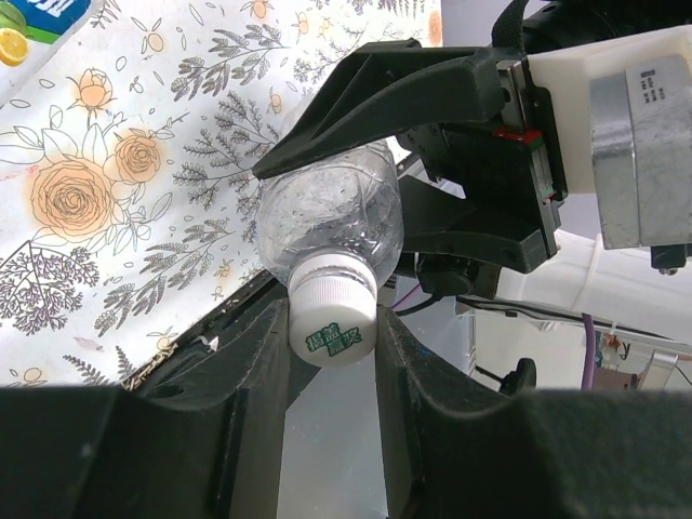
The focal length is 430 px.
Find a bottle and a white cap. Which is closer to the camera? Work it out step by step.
Bottle: pixel (330, 224), depth ~ 16.1 cm
White cap: pixel (332, 314), depth ~ 12.9 cm
Depths: 12.9 < 16.1
Closer: white cap
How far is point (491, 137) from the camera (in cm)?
16.8
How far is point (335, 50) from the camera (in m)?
0.36
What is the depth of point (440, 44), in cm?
53.0
